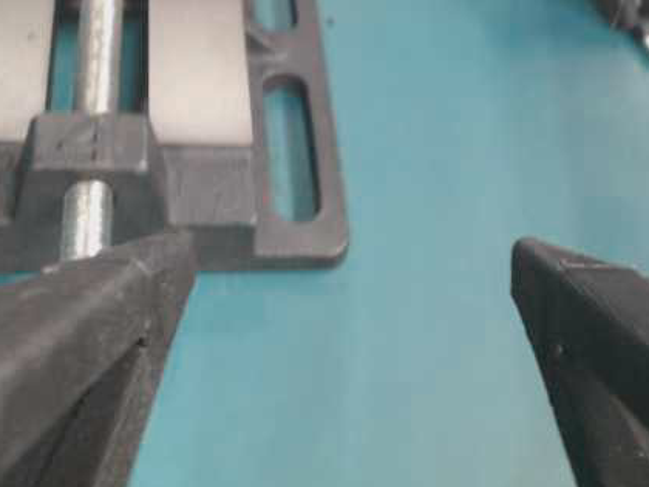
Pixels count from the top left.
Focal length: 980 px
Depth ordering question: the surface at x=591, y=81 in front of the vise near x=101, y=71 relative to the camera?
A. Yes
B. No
B
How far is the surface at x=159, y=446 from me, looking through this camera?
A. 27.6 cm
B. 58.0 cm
A
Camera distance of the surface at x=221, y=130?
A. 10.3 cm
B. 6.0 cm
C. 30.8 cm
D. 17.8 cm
C
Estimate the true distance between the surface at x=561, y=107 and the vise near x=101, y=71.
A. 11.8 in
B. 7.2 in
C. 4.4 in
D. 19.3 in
B
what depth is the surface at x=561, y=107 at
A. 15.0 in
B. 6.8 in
A
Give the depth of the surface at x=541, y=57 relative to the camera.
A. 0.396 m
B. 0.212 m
A
